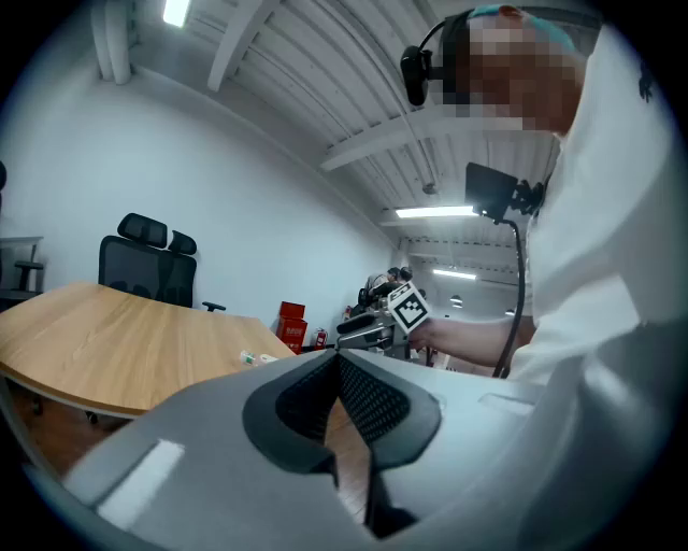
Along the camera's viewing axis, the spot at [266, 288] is 1.6 meters out.
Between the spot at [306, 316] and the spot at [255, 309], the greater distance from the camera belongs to the spot at [306, 316].
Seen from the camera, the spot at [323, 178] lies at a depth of 1.8 meters.
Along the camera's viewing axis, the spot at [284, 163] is 1.5 meters out.
